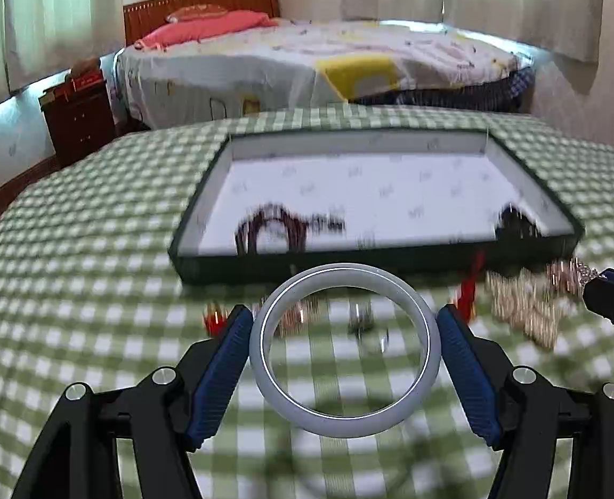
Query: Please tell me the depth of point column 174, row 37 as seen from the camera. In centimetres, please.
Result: Approx. 159.9 cm
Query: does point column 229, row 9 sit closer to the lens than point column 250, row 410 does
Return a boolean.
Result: False
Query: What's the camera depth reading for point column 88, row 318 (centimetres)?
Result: Approx. 21.8 cm
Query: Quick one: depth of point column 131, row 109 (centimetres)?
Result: Approx. 166.2 cm
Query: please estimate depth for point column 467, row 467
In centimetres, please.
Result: Approx. 12.6 cm
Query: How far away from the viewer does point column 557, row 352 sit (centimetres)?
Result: Approx. 16.5 cm
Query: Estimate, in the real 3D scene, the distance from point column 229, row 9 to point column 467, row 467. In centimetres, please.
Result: Approx. 294.8 cm
